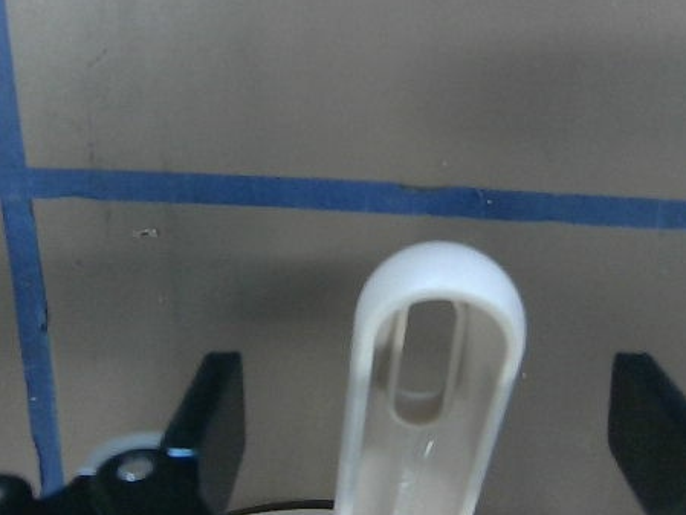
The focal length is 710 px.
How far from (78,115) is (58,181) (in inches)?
0.86

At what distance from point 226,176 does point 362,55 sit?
0.179ft

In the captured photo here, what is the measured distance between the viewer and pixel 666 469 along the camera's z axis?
0.385 feet

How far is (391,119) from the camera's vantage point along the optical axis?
205 millimetres

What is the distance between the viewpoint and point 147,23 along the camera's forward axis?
20.2cm

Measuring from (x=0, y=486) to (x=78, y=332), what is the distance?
139 millimetres

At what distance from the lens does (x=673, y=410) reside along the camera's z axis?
0.120 meters

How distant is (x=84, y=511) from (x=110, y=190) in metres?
0.136

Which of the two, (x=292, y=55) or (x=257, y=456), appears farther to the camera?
(x=257, y=456)

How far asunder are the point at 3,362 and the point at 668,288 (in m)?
0.215

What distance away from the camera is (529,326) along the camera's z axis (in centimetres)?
22.2

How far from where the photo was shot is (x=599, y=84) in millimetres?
197

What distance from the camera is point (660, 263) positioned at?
21.2 centimetres

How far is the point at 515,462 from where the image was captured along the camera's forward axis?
0.784 feet

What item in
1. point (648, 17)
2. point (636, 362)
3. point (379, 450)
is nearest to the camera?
point (636, 362)

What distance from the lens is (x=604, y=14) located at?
0.626 feet

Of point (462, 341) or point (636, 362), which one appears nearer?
point (636, 362)

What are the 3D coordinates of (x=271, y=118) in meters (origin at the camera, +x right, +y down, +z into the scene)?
(-0.021, -0.041, 0.207)

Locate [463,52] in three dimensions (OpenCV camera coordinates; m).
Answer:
(0.034, -0.058, 0.197)

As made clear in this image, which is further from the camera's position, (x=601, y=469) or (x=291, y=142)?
(x=601, y=469)

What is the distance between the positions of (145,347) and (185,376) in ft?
0.052

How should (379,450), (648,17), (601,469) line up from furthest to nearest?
1. (601,469)
2. (379,450)
3. (648,17)

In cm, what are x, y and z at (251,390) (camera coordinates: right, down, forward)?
(-3.0, 4.3, 23.7)
